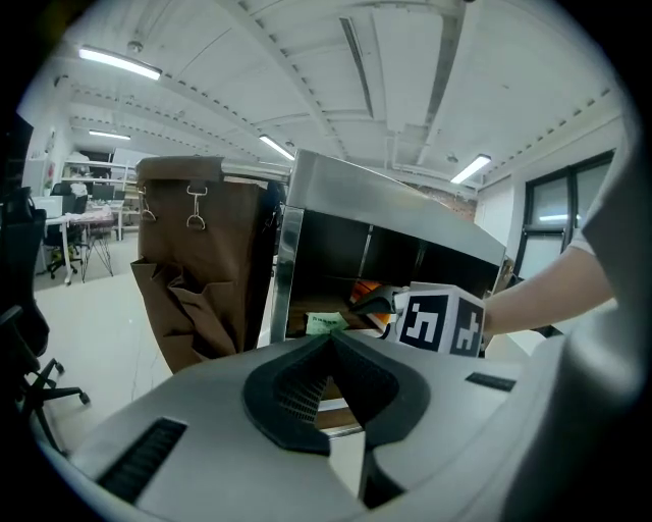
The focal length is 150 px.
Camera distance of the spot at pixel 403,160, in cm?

286.5

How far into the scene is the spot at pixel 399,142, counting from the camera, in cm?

226.3

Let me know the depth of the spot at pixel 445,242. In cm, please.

26.9

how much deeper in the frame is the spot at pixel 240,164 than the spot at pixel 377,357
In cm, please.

9.8

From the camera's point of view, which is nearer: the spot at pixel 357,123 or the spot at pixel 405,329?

spot at pixel 405,329

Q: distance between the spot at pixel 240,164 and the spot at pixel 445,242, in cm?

38.0

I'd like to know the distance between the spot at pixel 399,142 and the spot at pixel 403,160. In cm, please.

70.7

